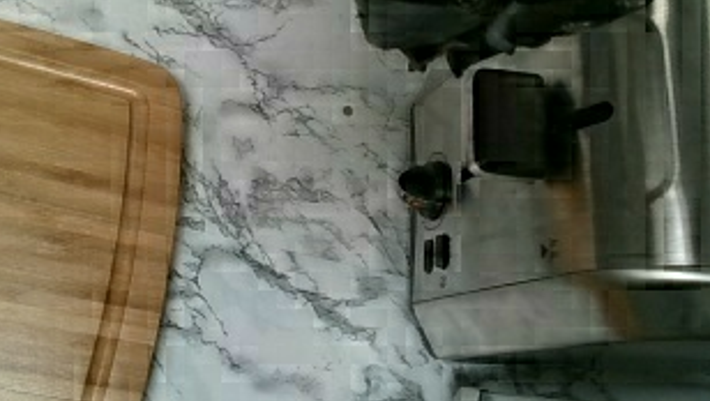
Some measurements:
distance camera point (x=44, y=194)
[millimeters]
326 millimetres

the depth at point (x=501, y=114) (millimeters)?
251 millimetres

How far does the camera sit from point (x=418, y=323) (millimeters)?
387 millimetres

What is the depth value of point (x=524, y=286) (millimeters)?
268 millimetres

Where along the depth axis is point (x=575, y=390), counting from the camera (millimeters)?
407 millimetres

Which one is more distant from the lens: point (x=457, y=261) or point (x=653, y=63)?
point (x=457, y=261)

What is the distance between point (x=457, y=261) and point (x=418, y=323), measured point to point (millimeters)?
80 millimetres

